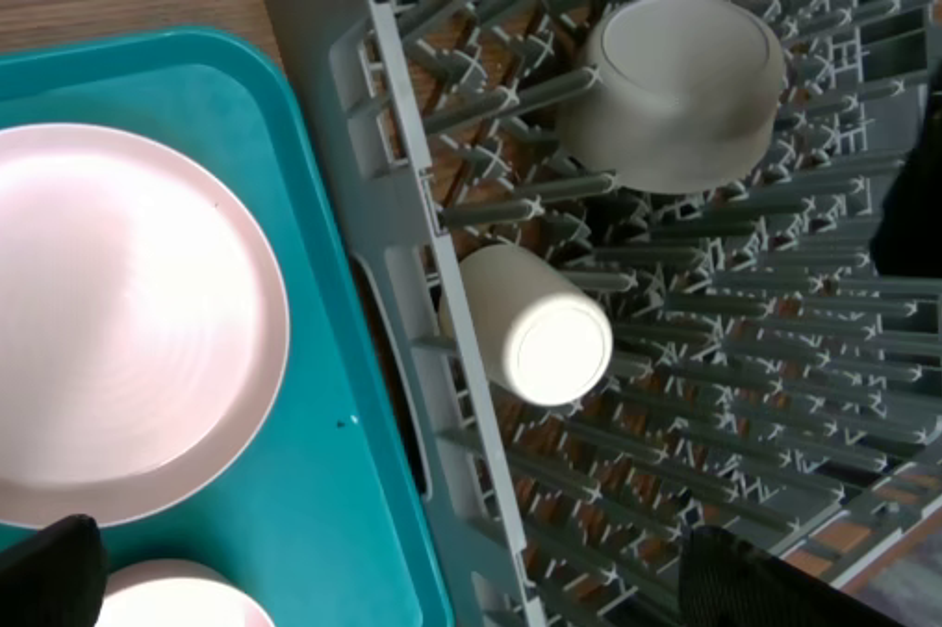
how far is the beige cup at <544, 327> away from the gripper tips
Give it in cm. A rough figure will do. ~20 centimeters
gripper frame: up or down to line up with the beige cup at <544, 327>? down
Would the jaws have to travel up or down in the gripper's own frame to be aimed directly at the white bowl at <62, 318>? down
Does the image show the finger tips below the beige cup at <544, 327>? yes
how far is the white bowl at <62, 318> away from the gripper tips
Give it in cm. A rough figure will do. ~25 centimeters
